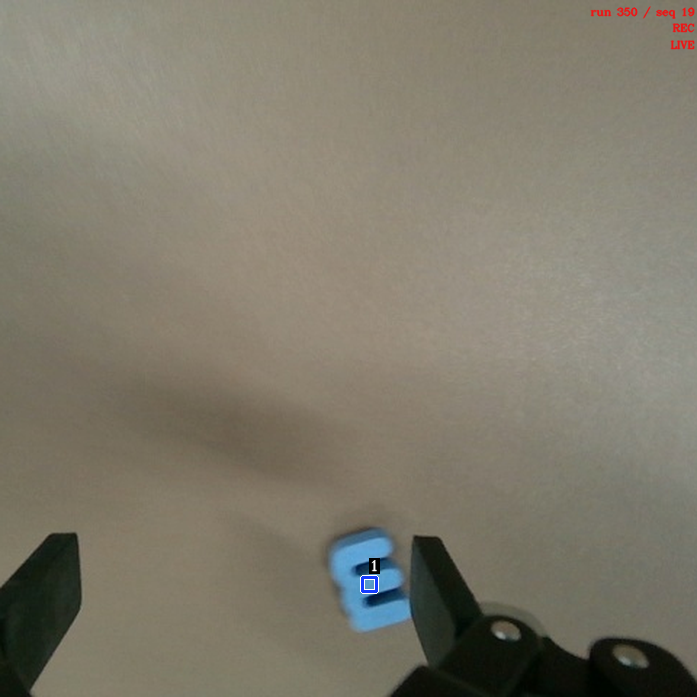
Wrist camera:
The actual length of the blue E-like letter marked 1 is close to 0.038 m.
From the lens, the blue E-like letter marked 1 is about 0.213 m away.
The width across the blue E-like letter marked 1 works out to 0.026 m.
